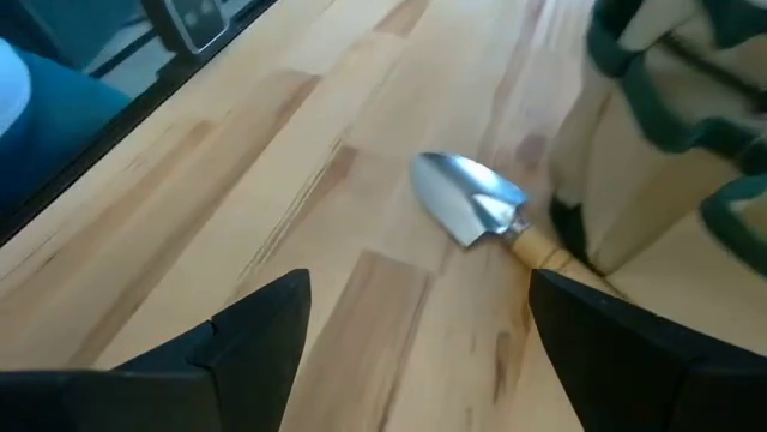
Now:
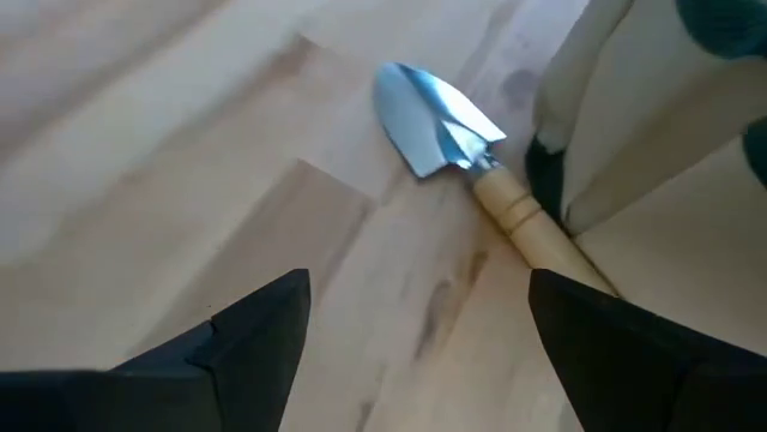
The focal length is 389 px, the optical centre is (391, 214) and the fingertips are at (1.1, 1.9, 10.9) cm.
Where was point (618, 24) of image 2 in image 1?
[602, 116]
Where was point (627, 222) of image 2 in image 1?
[647, 264]
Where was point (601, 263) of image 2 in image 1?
[633, 297]
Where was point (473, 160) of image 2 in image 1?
[507, 225]
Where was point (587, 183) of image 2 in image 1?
[607, 232]
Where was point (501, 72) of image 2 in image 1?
[513, 140]
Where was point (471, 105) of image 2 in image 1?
[495, 176]
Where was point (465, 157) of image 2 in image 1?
[499, 224]
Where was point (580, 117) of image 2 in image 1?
[589, 180]
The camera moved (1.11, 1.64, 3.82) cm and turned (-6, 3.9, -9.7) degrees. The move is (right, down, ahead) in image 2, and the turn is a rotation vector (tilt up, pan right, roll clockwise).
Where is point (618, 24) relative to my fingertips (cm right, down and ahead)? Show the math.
Same point in image 1: (602, 116)
Lens distortion: small
Without the rotation = (602, 116) rotated by (6, -3.9, 9.7) degrees = (591, 111)
Shift in y = 111 - 24 = 87 px
Pixels from centre = 111 - 214 = -103 px
Depth = (focal length * move down - pixels from centre * move ahead) / shift = (389 * 1.64 - (-103) * 3.82) / 87 = (637.96 - (-393.46)) / 87 = 1031.42 / 87 = 11.9 cm
Right of the camera ≈ 7.1 cm
Down from the camera ≈ -6.0 cm
Offset = (right, down, depth) - fingertips = (7.1, -6.0, 11.9) - (1.1, 1.9, 10.9) = (6.0, -7.9, 1.0) cm
Would the fingertips close on that exact spot? no
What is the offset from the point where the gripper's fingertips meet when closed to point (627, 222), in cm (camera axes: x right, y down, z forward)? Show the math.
Same point in image 1: (647, 264)
Lens distortion: small
Without the rotation = (647, 264) rotated by (6, -3.9, 9.7) degrees = (600, 260)
Shift in y = 260 - 222 = 38 px
Pixels from centre = 260 - 214 = 46 px
Depth = (focal length * move down - pixels from centre * move ahead) / shift = (389 * 1.64 - 46 * 3.82) / 38 = (637.96 - 175.72) / 38 = 462.24 / 38 = 12.2 cm
Right of the camera = (x - centre x) * depth / focal length = (627 - 391) * 12.2 / 389 = 7.4 cm
Down from the camera = (y - centre y) * depth / focal length = (222 - 214) * 12.2 / 389 = 0.3 cm
Offset = (right, down, depth) - fingertips = (7.4, 0.3, 12.2) - (1.1, 1.9, 10.9) = (6.3, -1.6, 1.3) cm
Would the fingertips close on that exact spot? no
